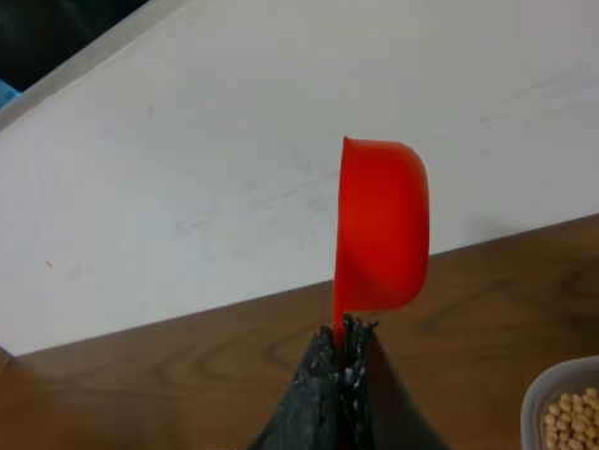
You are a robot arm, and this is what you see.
Depth estimate for pixel [375, 117], please. Use cm. Answer in JSON. Answer: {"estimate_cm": 41}
Okay, how far behind pixel [315, 77] does pixel [170, 274] sit in cm? Answer in JSON. Answer: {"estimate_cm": 23}
what is distance of pixel [209, 432] to the camera
Use cm. Answer in JSON. Answer: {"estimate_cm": 45}
Please give distance of pixel [567, 147] from pixel [375, 117]. Use cm. Answer in JSON. Answer: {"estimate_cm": 19}
Is pixel [567, 147] more in the foreground than pixel [275, 370]? Answer in JSON. Answer: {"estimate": true}
What is the distance between the camera and pixel [490, 188] in cm? Answer in JSON. Answer: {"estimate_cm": 42}
How far is pixel [170, 274] to pixel [275, 370] in cm? Answer in JSON. Answer: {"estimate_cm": 24}
